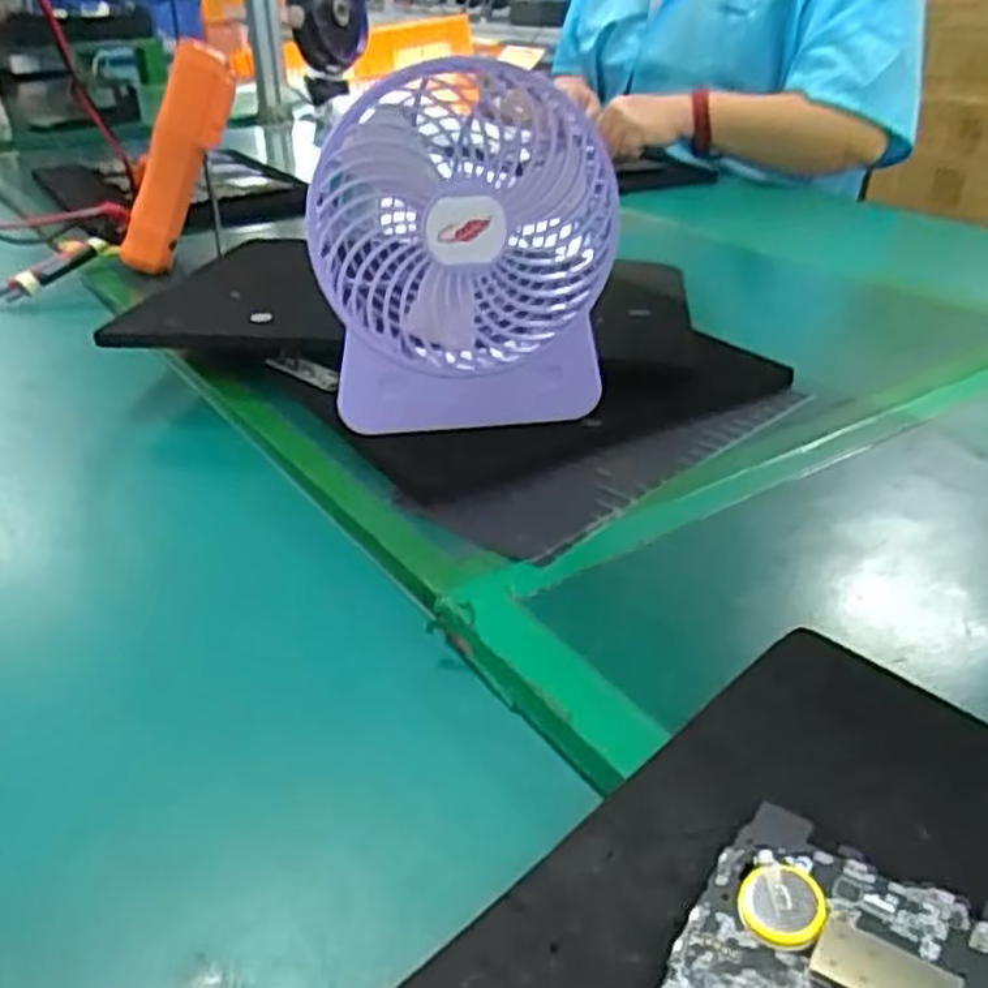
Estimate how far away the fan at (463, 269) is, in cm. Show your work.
Edges: (456, 56), (456, 431)
Real size ≈ 18.0 cm
Size in pixels = 431 - 56 = 375 px
Focal length ≈ 900 px
Distance = focal length · real size / size in pixels = 900 · 18.0 / 375 = 43.2 cm
